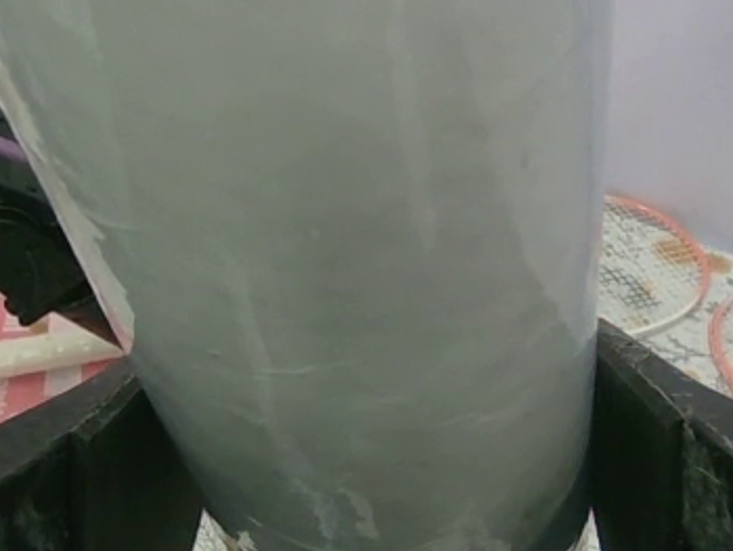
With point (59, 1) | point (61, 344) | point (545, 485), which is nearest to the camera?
point (59, 1)

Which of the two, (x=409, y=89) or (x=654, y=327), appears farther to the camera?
(x=654, y=327)

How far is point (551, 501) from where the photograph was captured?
0.112 m

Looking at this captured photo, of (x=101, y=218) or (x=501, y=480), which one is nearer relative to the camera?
(x=101, y=218)

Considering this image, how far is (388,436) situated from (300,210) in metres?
0.031

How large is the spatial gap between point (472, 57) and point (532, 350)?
0.124 feet

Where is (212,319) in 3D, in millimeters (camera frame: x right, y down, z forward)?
(-15, 4, 80)

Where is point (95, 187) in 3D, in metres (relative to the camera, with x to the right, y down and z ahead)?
(-0.024, -0.008, 0.073)

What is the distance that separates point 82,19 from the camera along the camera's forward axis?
0.199 ft

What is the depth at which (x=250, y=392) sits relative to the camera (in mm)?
86

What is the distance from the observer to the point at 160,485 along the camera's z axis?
115 mm

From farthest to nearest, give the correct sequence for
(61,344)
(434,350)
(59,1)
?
(61,344)
(434,350)
(59,1)

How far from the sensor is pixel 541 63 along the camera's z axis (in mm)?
68

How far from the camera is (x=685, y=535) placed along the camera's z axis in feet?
0.292

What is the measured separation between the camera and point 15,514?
0.243ft

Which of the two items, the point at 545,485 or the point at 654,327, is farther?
the point at 654,327

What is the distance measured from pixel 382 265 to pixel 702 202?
0.786 m

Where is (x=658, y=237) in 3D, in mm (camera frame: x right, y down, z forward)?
(285, -37, 788)

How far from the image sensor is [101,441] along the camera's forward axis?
9.4 cm

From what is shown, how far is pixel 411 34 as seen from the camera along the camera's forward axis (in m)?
0.061

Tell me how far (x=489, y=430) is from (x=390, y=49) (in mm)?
48

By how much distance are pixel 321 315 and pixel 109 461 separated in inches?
1.45

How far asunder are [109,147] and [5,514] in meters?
0.033
